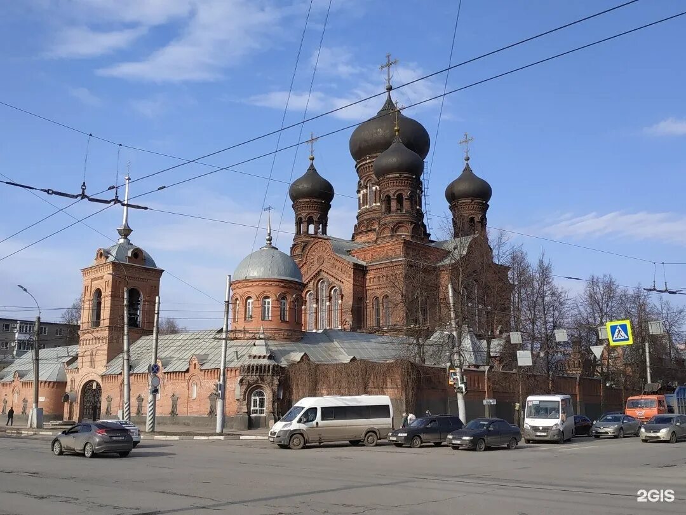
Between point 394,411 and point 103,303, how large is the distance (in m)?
23.0

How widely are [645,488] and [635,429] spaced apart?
21.7m

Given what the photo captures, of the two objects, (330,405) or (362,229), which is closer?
(330,405)

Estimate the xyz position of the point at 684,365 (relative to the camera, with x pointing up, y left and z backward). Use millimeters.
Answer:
(-10237, -32272, -65250)

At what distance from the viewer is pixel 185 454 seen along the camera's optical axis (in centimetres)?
2106

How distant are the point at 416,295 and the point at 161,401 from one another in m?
17.3

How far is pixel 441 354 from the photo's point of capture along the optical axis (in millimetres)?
37719

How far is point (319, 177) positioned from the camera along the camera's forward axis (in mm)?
60375

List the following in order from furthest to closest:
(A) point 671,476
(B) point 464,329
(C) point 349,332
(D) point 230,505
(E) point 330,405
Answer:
1. (C) point 349,332
2. (B) point 464,329
3. (E) point 330,405
4. (A) point 671,476
5. (D) point 230,505

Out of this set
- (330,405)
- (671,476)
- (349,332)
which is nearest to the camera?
(671,476)

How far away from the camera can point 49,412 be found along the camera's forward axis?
50.3 m

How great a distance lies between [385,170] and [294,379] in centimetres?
1977

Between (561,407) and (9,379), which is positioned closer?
(561,407)

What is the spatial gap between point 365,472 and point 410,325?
23.5m

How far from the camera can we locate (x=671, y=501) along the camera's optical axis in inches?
433

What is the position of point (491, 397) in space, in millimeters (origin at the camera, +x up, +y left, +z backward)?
(-8211, -8695, -40469)

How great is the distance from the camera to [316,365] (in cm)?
3875

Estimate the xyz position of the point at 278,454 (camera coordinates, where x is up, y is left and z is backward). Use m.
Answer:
(-6.13, 2.01, -21.53)

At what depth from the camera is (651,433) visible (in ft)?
87.8

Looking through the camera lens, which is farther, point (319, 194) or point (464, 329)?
point (319, 194)

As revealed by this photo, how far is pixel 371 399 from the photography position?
27109 mm

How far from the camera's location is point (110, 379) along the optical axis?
45.6 m

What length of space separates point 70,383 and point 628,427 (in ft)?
122
